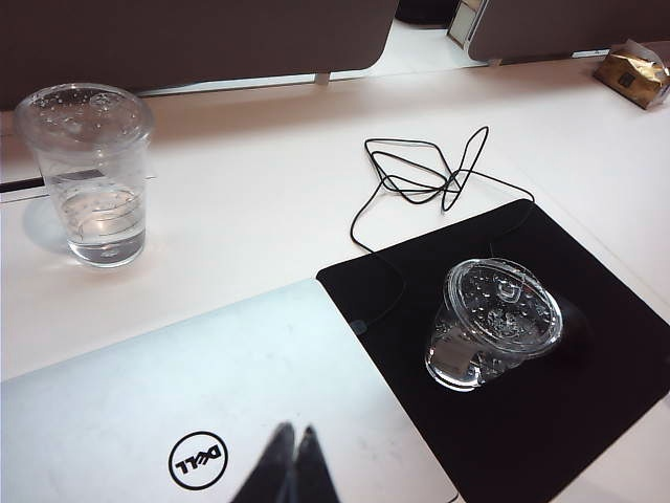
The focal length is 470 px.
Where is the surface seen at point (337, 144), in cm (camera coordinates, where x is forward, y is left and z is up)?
(66.5, 0.9, 15.2)

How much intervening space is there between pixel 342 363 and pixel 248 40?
0.454 metres

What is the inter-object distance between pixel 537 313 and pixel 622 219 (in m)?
0.417

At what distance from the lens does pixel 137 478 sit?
0.324 m

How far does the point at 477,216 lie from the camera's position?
0.624 m

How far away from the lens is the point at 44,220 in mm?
469

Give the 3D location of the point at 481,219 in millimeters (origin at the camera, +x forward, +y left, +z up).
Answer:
(622, -179, 44)

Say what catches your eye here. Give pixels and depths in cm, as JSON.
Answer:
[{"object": "laptop lid", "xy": [135, 399], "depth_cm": 35.8}, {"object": "cup", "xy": [491, 325], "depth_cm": 37.0}]

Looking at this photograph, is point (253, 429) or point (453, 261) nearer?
point (253, 429)

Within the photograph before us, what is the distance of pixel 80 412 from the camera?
34.3 centimetres

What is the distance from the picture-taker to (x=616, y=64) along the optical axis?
3.282ft

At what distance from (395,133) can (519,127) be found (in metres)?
0.249

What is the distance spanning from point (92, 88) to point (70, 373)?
224 millimetres

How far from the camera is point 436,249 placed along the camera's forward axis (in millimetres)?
563

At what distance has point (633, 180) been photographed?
30.87 inches

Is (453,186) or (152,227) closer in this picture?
(152,227)

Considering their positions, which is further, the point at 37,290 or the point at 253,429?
the point at 37,290

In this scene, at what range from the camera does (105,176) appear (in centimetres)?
36.4
